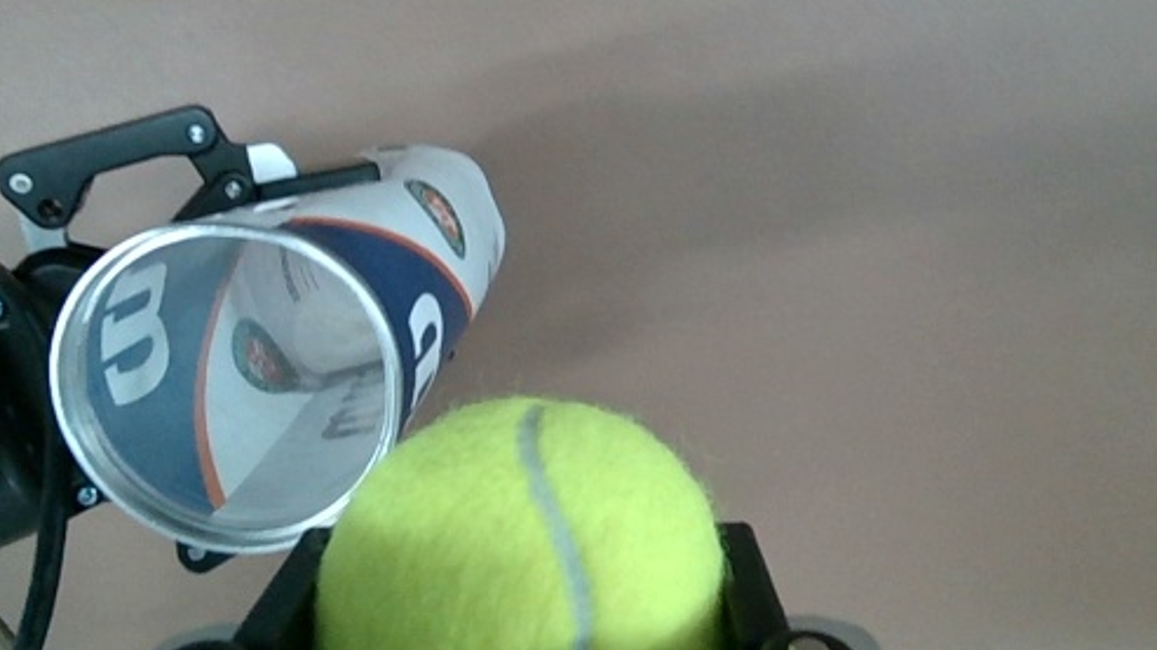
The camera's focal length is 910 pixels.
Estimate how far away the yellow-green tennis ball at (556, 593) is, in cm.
13.3
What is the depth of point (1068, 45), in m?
0.419
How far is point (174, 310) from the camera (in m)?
0.247
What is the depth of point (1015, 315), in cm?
45.1
